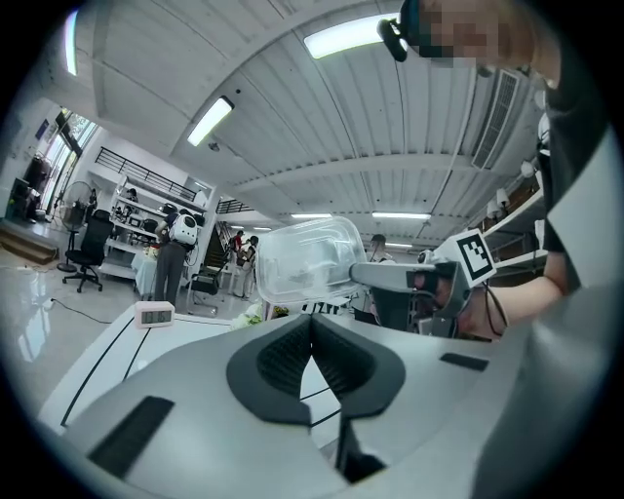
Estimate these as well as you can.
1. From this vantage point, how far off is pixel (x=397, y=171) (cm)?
About 211 centimeters
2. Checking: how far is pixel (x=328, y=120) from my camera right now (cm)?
About 154 centimeters
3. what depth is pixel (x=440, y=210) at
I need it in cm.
About 270 centimeters
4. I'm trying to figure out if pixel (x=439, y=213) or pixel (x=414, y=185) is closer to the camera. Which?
Pixel (x=414, y=185)
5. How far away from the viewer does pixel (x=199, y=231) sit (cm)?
About 296 centimeters
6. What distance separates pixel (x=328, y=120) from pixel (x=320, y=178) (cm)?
About 133 centimeters
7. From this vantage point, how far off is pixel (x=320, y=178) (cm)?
About 284 centimeters
